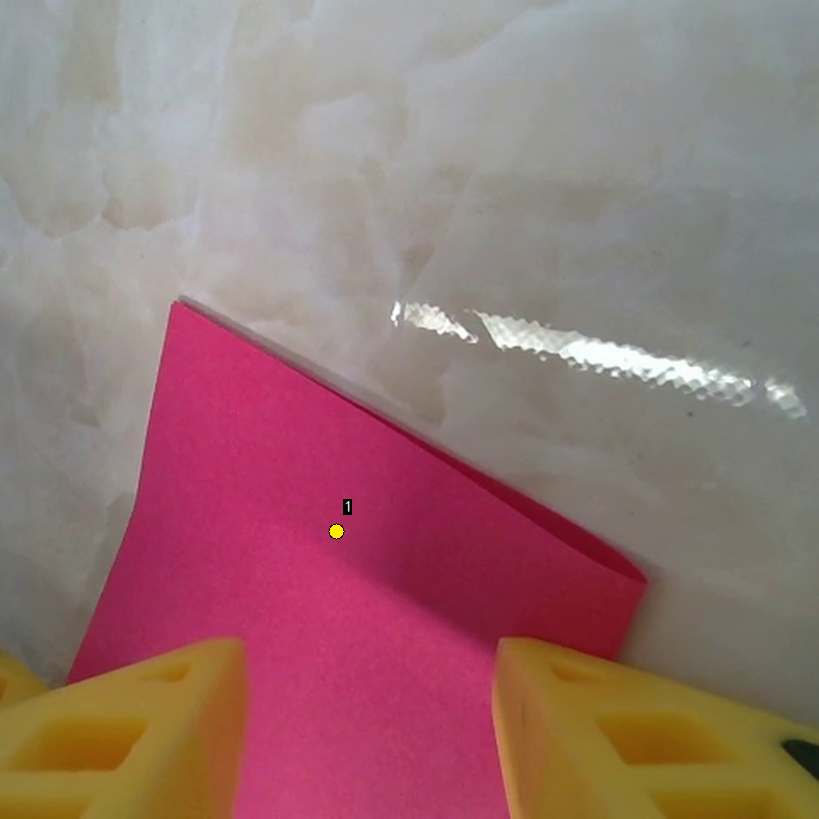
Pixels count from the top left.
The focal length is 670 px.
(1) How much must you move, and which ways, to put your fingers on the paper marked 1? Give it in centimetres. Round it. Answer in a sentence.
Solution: Reaching the paper marked 1 means the fingers travel 1 cm to the left, 1 cm up and 2 cm forward.
